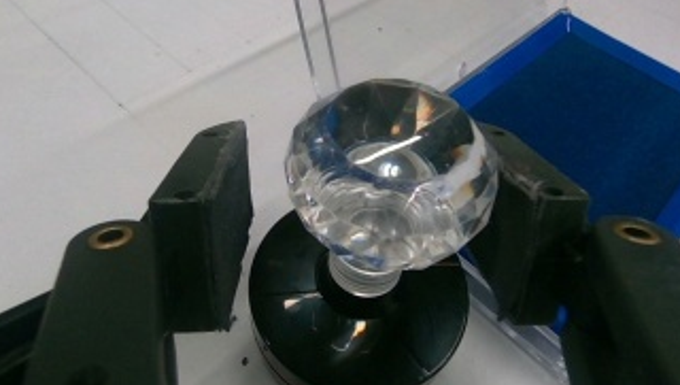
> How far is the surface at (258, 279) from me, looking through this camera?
about 107 mm
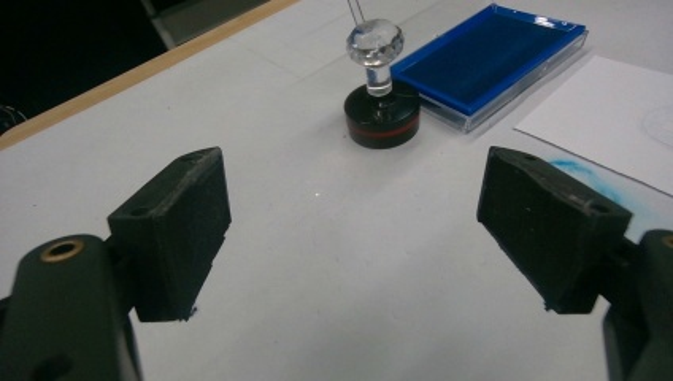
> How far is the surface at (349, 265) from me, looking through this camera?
about 188 mm
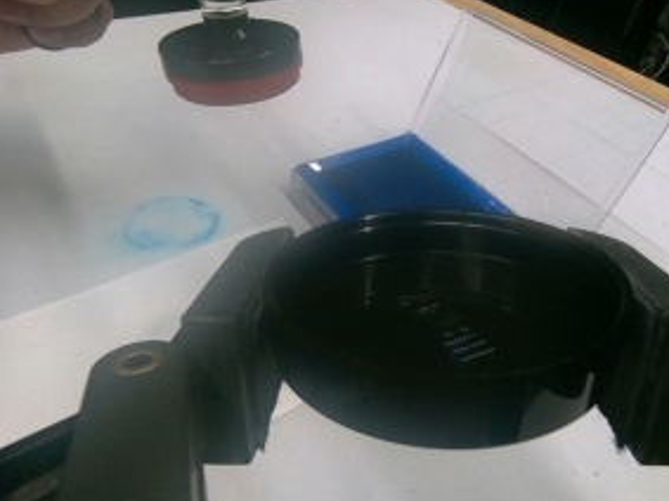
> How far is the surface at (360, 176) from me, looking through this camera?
about 298 mm
